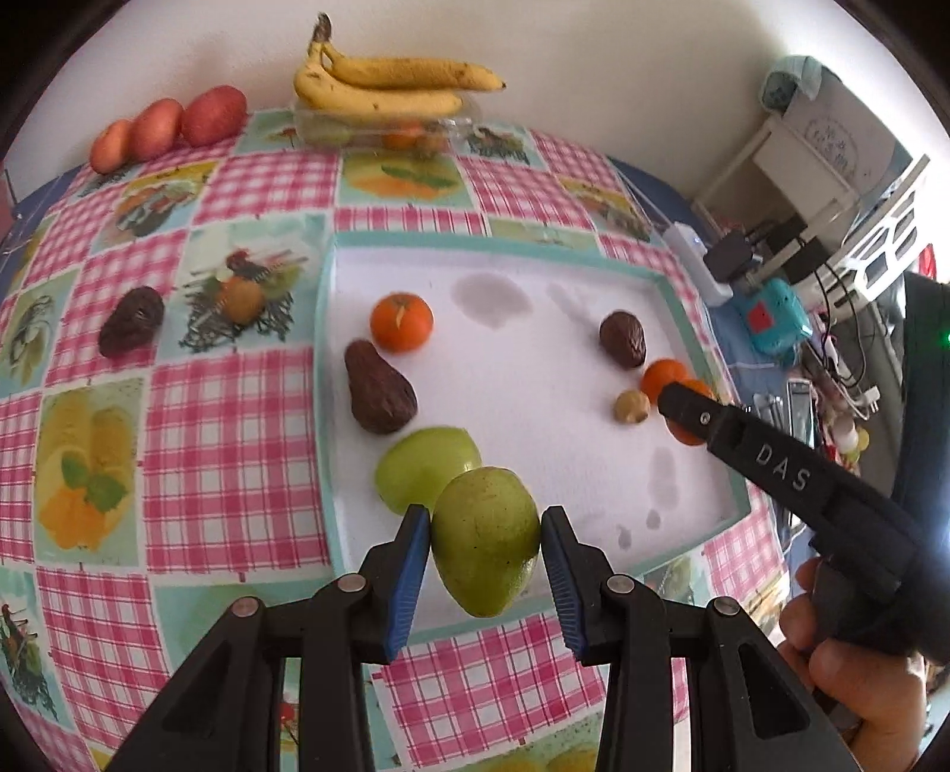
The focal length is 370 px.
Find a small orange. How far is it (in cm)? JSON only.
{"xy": [401, 322], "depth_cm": 18.5}
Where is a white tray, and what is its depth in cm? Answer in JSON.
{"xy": [535, 262], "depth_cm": 26.2}
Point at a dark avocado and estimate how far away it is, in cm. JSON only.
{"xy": [379, 389], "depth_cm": 17.2}
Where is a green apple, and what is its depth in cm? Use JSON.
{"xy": [485, 541], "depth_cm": 10.4}
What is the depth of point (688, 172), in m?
0.486
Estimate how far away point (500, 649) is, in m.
0.170
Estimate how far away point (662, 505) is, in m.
0.236
